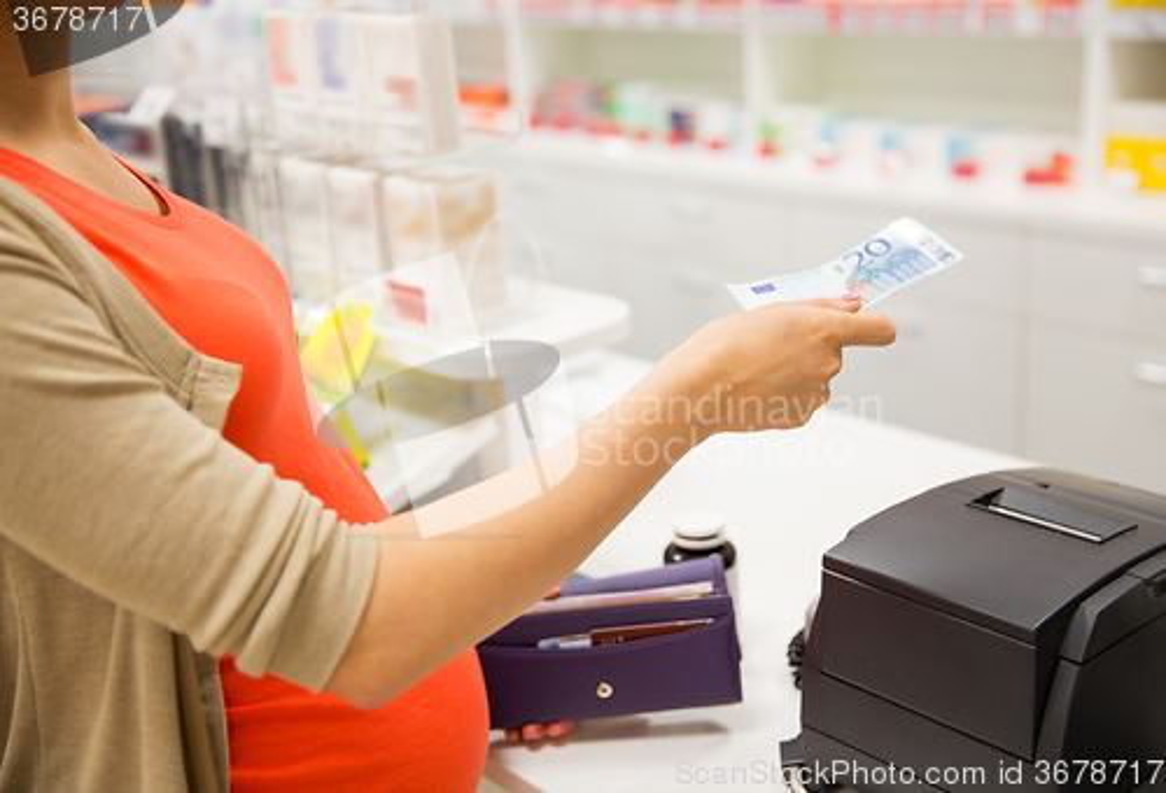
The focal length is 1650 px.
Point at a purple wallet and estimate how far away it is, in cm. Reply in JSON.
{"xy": [616, 663], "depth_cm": 99.9}
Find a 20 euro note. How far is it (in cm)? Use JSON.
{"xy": [861, 269], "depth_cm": 98.0}
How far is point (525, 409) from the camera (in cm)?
93.4
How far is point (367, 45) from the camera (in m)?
1.397
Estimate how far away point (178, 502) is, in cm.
70.4
